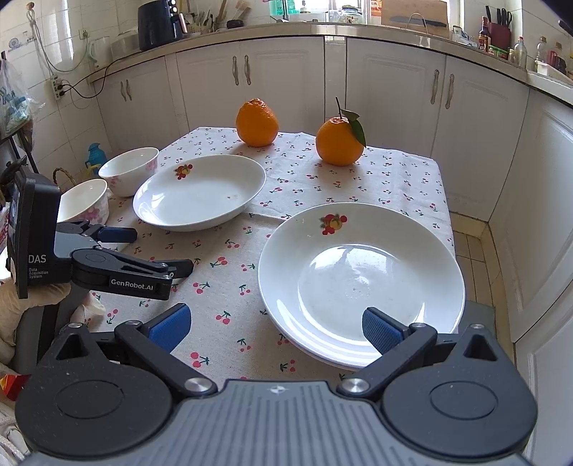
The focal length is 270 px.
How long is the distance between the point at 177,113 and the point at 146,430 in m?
1.554

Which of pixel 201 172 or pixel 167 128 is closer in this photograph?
pixel 201 172

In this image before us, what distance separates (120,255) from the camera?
208 millimetres

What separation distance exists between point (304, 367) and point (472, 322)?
89.4 cm

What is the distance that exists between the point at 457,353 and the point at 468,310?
990mm

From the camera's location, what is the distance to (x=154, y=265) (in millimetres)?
212

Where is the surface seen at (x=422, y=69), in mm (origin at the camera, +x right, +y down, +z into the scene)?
(534, -653, 716)

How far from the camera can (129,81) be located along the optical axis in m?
1.214

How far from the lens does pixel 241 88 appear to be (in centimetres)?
106.3

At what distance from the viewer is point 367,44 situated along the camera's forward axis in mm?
742

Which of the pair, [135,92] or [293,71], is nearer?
[293,71]

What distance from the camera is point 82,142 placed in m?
1.409

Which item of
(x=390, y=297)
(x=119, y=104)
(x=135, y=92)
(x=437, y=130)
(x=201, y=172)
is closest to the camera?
(x=390, y=297)

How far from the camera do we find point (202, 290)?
25.1 centimetres

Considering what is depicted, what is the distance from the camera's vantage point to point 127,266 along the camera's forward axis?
19.1 cm

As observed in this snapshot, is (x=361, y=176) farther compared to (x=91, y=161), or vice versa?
(x=91, y=161)

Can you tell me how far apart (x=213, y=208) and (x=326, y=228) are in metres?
0.154

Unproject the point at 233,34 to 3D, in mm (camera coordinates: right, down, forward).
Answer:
(-187, -892, 855)

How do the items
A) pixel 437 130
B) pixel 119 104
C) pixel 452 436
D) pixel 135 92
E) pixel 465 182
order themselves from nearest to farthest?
pixel 452 436 < pixel 437 130 < pixel 465 182 < pixel 135 92 < pixel 119 104

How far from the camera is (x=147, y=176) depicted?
0.377 metres

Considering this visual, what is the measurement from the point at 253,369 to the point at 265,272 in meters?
0.080

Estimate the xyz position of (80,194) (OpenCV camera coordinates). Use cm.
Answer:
(-32.1, -8.4, 34.2)

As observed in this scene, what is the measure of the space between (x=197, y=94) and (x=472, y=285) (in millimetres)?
1545
